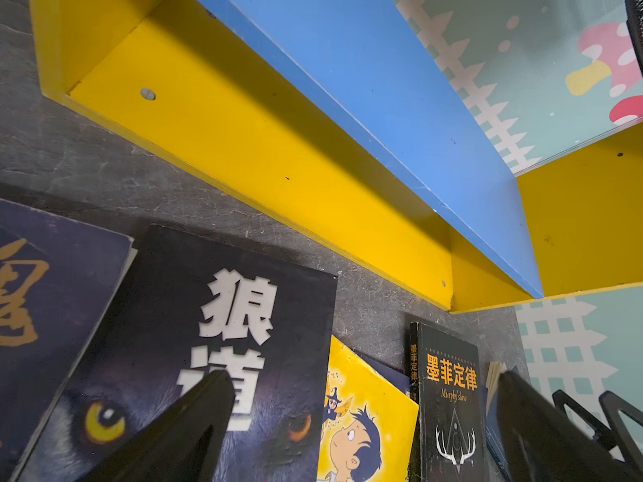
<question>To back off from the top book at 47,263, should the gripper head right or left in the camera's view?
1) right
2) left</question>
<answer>1)</answer>
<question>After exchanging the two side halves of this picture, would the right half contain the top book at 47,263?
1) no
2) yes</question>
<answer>2)</answer>
